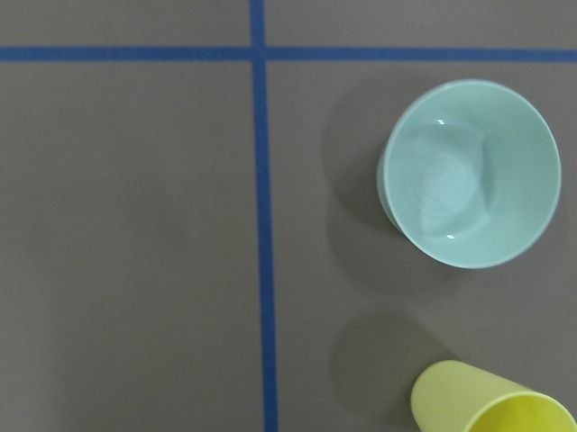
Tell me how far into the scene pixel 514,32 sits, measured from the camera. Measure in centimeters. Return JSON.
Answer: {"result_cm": 31.6}
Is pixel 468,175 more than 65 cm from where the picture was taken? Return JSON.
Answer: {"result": false}
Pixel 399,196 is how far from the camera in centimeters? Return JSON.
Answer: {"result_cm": 30.3}
